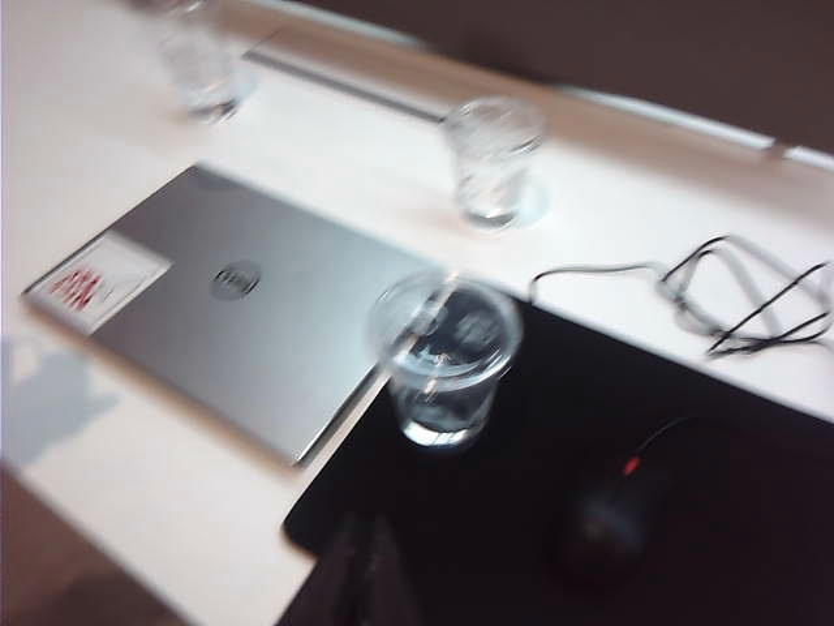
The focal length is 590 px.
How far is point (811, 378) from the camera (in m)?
0.487
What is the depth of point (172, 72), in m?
0.702
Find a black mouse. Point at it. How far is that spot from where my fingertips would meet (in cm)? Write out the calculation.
Where the fingertips would meet: at (369, 541), depth ~ 9.6 cm
Black mouse: at (601, 544), depth ~ 37.8 cm
Ahead = object depth - fingertip depth = 37.8 - 9.6 = 28.2 cm
Right of the fingertips ~ 12.1 cm
Down from the fingertips ~ 11.1 cm
Straight-line distance = sqrt(ahead**2 + right**2 + down**2) = sqrt(28.2**2 + 12.1**2 + 11.1**2) = 32.6 cm
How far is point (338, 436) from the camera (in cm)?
46.6
